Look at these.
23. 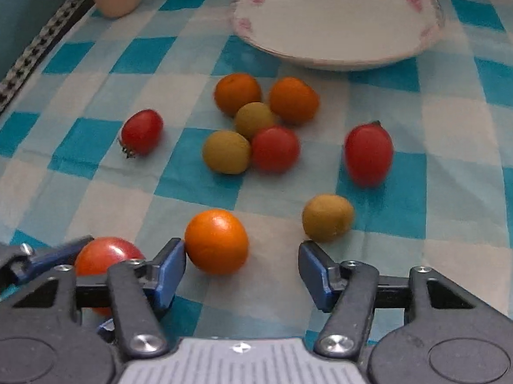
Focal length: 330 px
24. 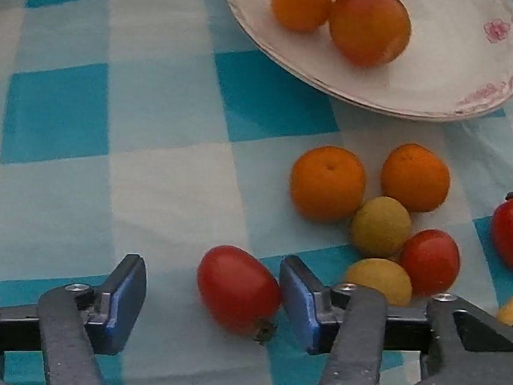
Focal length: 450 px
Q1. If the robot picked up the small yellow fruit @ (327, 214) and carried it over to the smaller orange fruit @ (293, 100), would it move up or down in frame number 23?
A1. up

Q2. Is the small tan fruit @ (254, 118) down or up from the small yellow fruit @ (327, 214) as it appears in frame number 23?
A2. up

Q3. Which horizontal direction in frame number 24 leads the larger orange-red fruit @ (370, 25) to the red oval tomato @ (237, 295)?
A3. left

